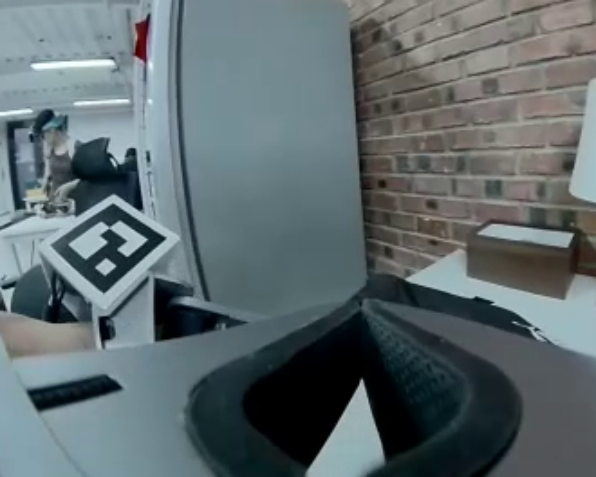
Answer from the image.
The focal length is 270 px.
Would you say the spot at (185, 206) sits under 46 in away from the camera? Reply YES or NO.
YES
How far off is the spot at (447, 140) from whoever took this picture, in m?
0.581 m
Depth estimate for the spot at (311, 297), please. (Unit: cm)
82.2 cm
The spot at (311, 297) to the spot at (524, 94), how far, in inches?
29.7 in
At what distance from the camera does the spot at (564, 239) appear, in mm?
353 mm
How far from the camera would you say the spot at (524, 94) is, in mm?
377 mm
